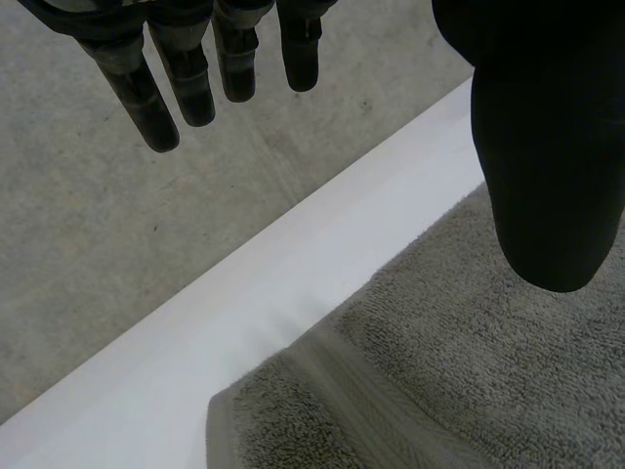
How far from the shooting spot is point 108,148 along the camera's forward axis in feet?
1.736

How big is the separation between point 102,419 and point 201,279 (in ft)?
0.802

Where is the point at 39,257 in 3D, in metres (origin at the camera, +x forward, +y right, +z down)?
(0.509, -0.367, 0.026)

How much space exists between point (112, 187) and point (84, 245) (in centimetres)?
9.0

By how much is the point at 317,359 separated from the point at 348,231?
0.193 m

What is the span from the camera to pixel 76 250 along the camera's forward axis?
52.7cm

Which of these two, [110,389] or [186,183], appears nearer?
[110,389]

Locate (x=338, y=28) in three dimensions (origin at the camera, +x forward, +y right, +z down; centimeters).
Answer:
(65.8, 4.3, -36.1)

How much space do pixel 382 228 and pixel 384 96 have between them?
413 mm

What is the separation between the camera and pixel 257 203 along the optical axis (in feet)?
2.078

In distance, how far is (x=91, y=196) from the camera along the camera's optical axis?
52.7 centimetres

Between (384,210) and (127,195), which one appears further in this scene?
(127,195)

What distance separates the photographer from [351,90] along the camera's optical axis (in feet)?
2.242

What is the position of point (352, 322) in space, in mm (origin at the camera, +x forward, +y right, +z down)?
(287, 29, 64)

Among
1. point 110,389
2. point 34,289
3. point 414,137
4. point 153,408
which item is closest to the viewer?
point 153,408

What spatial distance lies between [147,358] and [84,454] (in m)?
0.116

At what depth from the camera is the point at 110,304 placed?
55.4 cm

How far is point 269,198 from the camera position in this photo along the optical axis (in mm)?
641

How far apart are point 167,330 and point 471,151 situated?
42.4cm

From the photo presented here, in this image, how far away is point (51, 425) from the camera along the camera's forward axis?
42.0 centimetres

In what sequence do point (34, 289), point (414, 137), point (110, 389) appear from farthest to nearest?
1. point (414, 137)
2. point (34, 289)
3. point (110, 389)

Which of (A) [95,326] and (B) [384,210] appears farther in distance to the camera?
(A) [95,326]

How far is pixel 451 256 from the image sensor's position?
0.296m
